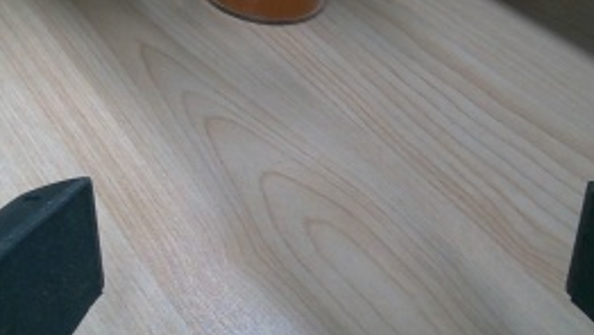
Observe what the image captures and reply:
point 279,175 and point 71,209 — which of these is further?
point 279,175

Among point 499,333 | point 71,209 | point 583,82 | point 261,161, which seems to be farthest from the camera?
point 583,82

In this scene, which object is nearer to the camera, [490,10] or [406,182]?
[406,182]

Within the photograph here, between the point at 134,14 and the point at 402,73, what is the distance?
182 millimetres

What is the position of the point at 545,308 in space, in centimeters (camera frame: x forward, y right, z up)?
(22.3, 11.1, -6.4)

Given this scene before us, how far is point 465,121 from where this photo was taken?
0.311 metres

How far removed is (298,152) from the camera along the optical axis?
26.0cm

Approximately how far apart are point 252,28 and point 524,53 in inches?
8.65

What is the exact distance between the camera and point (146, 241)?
0.671ft

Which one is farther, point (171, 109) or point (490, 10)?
point (490, 10)

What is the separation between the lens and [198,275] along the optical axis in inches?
7.82

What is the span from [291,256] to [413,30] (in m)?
0.241

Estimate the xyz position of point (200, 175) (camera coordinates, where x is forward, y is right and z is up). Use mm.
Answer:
(236, -46, -4)

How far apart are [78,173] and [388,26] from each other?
25.8 centimetres

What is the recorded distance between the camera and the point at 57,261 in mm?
75

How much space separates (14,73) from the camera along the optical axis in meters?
0.257

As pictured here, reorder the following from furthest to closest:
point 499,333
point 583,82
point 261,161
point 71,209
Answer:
1. point 583,82
2. point 261,161
3. point 499,333
4. point 71,209

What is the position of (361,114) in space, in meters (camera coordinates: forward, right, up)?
(0.294, 0.038, 0.032)

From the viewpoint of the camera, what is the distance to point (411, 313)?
207 millimetres

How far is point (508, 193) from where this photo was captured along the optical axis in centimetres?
27.2

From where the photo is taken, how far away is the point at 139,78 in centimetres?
27.5

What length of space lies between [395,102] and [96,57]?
0.594 ft

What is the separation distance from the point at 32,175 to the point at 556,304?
242mm
